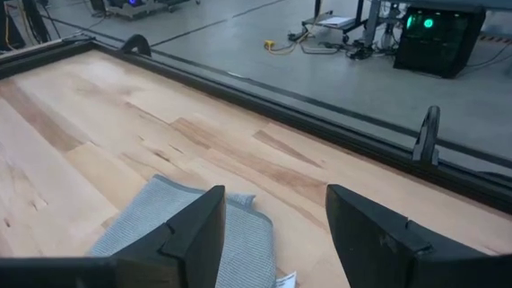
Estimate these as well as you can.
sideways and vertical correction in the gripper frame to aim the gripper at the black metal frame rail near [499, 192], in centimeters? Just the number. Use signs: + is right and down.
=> 22.2, 8.0
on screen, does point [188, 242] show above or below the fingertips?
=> below
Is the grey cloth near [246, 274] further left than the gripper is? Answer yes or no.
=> yes
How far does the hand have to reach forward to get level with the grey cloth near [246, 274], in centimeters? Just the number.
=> 7.9
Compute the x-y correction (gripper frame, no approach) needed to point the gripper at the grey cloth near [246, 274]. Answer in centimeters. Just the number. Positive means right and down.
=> -1.2, 11.6
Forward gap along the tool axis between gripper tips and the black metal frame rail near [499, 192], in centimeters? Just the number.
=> 14.0
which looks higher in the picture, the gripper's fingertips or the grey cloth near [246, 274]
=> the gripper's fingertips
